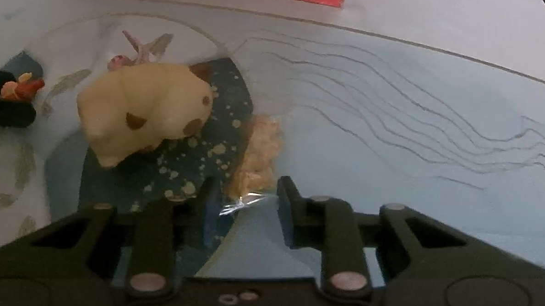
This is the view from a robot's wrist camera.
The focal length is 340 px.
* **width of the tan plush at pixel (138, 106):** 4.3 cm.
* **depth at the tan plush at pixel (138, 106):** 16.4 cm.
